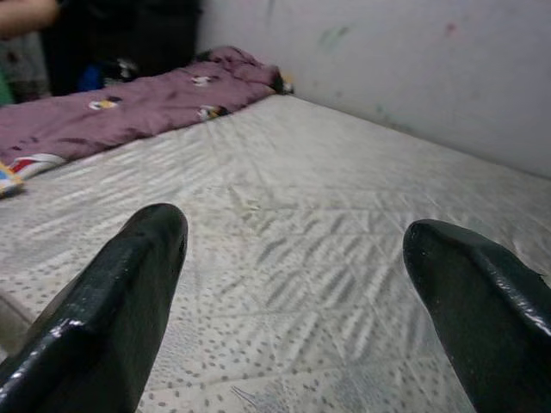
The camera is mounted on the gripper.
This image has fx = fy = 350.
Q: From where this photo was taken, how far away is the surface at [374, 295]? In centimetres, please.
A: Approx. 60.7cm.
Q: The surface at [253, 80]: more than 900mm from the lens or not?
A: Yes.
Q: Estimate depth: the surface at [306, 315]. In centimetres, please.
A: Approx. 54.6cm.
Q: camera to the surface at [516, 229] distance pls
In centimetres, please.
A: Approx. 88.1cm.
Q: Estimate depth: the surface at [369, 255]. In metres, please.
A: Approx. 0.697m.
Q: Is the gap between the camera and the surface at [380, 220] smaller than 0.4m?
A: No.
